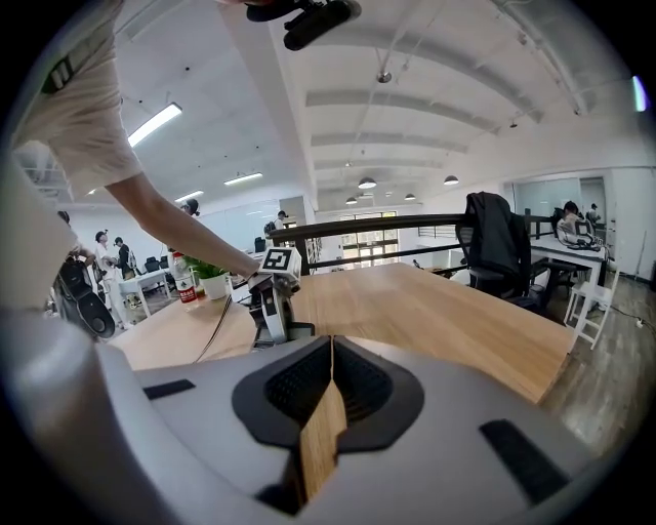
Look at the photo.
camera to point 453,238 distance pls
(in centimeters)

534.8 centimeters

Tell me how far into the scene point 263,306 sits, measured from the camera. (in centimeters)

26.2 centimeters

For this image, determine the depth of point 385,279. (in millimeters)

616 millimeters

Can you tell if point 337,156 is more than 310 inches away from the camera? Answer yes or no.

no

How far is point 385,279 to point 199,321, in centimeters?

70.1 centimeters

